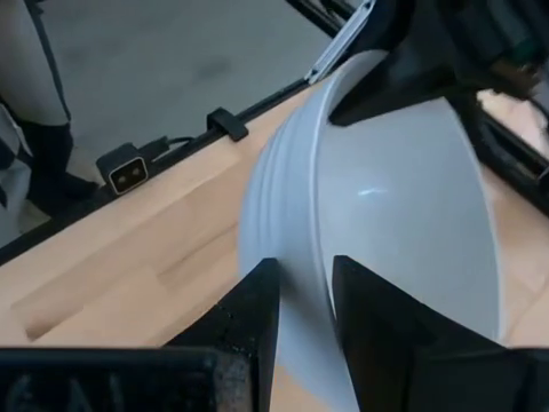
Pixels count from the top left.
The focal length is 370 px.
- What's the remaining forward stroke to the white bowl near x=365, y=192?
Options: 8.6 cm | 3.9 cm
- 8.6 cm
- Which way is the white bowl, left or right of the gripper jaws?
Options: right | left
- right
